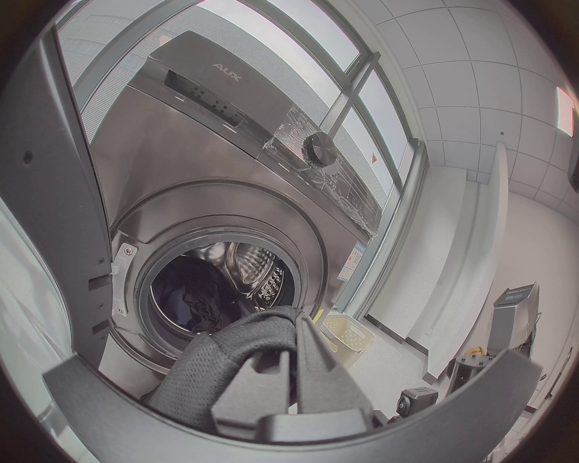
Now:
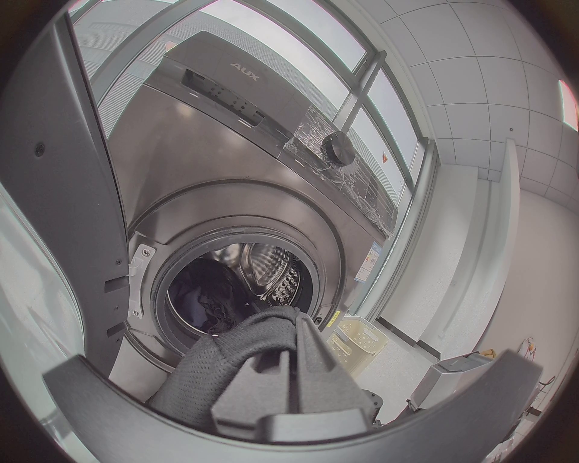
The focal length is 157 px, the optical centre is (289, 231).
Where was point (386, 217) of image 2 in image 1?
[370, 217]
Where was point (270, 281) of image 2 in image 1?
[256, 279]
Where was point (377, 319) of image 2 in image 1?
[365, 317]
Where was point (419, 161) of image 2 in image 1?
[408, 162]
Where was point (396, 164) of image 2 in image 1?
[385, 164]
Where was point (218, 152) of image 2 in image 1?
[198, 152]
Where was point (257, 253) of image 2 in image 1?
[242, 251]
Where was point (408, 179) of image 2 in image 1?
[396, 179]
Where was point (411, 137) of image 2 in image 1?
[401, 138]
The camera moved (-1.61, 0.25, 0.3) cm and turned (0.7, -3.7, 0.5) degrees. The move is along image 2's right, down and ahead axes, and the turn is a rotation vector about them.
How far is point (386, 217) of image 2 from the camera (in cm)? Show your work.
In image 1: (370, 217)
Lens distortion: too large to triangulate
Depth by eye: about 35.6 cm
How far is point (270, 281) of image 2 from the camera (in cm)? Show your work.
In image 1: (256, 279)
Lens distortion: small
Without the rotation = (256, 279) rotated by (-0.7, 3.7, -0.5) degrees = (267, 281)
Disparity in x = 267 - 270 = -3 px, too small to triangulate
Depth by eye: about 62.3 cm
